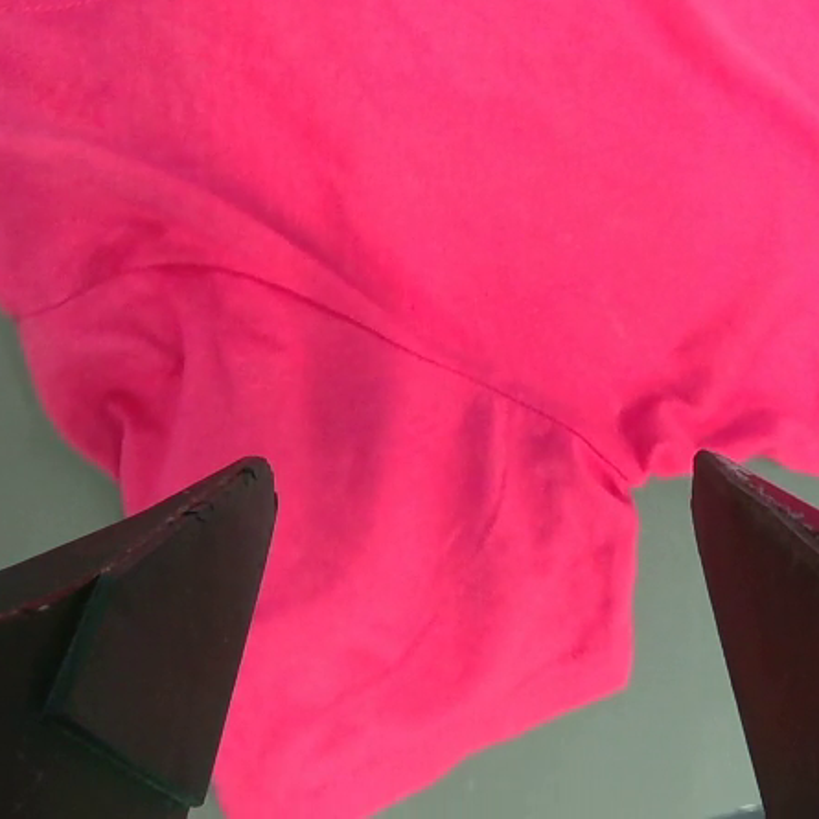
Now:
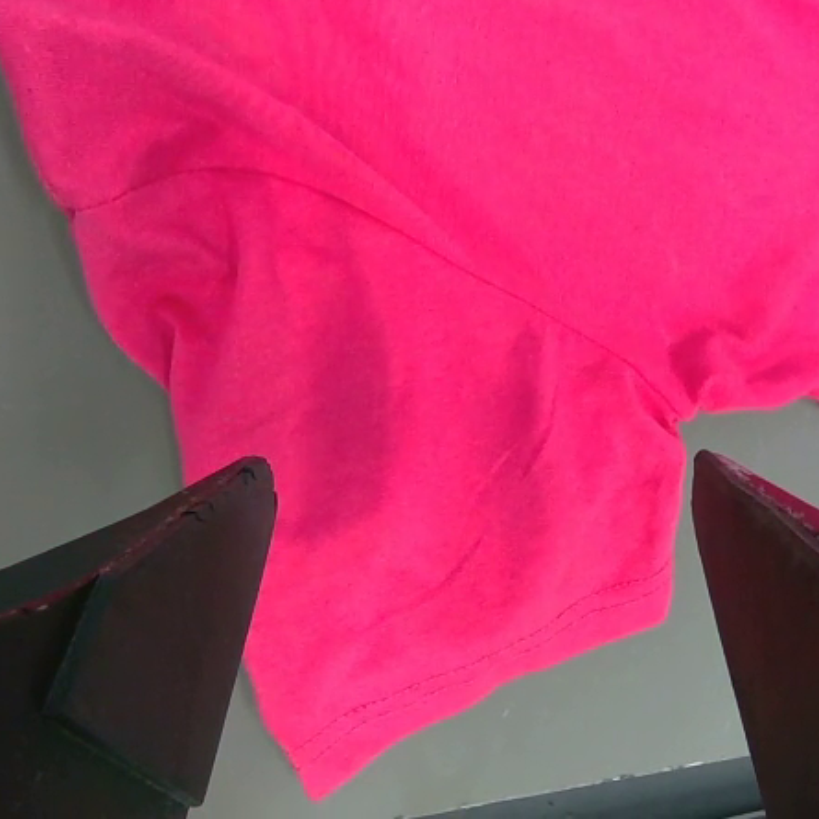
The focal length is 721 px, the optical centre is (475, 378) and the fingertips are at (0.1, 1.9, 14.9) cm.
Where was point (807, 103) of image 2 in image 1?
[744, 172]
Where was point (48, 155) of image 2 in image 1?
out of view
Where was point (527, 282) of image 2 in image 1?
[474, 360]
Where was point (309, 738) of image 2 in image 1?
out of view
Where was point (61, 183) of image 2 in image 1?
[6, 291]
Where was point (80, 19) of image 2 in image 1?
[22, 137]
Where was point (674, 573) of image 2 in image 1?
[633, 637]
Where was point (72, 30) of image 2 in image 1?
[14, 147]
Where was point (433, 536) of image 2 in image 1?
[389, 614]
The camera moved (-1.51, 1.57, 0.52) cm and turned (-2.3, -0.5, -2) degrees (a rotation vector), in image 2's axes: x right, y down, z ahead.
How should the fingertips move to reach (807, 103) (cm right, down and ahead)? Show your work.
Match in image 1: (744, 172)
Lens distortion: small
Corrected for the turn = (744, 172) rotated by (2.3, 0.5, 2) degrees = (762, 149)
Shift in y = 149 - 103 = 46 px
Pixels from centre = 149 - 378 = -229 px
Depth = (focal length * move down - pixels from centre * move ahead) / shift = (721 * 1.57 - (-229) * 0.52) / 46 = (1131.97 - (-119.08)) / 46 = 1251.05 / 46 = 27.2 cm
Right of the camera: about 12.7 cm
Down from the camera: about -10.5 cm
Offset = (right, down, depth) - fingertips = (12.7, -10.5, 27.2) - (0.1, 1.9, 14.9) = (12.6, -12.4, 12.3) cm
Between the fingers? no
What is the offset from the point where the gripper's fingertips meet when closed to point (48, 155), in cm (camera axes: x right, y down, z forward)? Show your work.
Match in image 1: out of view, so can't triangulate
Depth by eye: about 18.9 cm
Right of the camera = (x - centre x) * depth / focal length = (48 - 475) * 18.9 / 721 = -11.2 cm
Down from the camera = (y - centre y) * depth / focal length = (155 - 378) * 18.9 / 721 = -5.8 cm
Offset = (right, down, depth) - fingertips = (-11.2, -5.8, 18.9) - (0.1, 1.9, 14.9) = (-11.3, -7.7, 4.0) cm
Between the fingers? no
